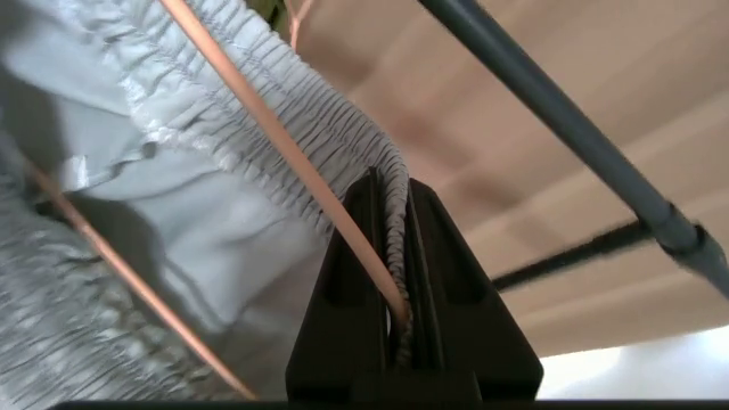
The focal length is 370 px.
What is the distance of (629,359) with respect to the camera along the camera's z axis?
90.1 centimetres

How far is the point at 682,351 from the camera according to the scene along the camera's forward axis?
32.27 inches

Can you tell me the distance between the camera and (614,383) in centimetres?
90.3

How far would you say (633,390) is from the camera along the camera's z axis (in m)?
0.863

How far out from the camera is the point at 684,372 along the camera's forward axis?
2.630 feet

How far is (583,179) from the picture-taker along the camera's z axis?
66.4 centimetres

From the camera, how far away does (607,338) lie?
0.934m
